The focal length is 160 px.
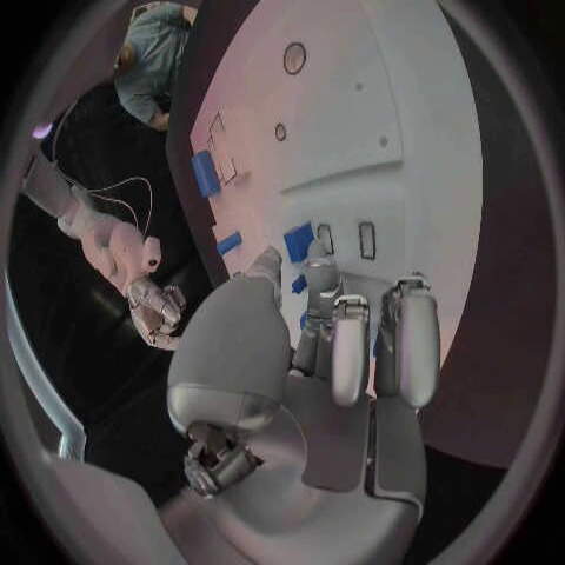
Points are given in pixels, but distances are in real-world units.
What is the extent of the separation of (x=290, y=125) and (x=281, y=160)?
0.027 m

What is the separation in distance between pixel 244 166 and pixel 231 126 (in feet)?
0.142

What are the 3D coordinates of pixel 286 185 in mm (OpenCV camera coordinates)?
(2, -72, 137)

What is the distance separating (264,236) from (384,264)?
14.4 centimetres

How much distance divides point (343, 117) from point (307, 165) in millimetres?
42

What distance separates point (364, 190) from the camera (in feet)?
0.315

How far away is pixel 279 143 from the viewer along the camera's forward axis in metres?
0.120

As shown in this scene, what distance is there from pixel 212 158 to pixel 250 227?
0.117 m

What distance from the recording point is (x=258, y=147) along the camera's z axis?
0.143 m

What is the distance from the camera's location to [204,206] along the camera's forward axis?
32.3cm

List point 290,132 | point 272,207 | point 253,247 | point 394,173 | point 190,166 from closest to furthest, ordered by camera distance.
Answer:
point 394,173 → point 290,132 → point 272,207 → point 253,247 → point 190,166

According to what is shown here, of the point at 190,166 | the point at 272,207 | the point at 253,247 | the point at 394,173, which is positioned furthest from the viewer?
the point at 190,166

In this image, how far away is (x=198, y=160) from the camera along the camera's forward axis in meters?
0.201

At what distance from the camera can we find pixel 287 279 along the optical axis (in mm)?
210

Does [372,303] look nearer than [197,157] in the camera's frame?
Yes

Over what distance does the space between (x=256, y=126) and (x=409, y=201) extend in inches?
5.77

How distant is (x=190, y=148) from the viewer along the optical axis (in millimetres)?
269

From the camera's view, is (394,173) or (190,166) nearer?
(394,173)

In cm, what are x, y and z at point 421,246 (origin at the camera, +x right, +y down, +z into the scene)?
(9.2, -1.9, 8.2)

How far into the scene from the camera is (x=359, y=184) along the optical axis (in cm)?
9.7

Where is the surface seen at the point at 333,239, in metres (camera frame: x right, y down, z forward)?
(0.040, -0.029, 0.127)

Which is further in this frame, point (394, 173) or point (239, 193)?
point (239, 193)

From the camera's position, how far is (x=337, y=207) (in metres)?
0.112
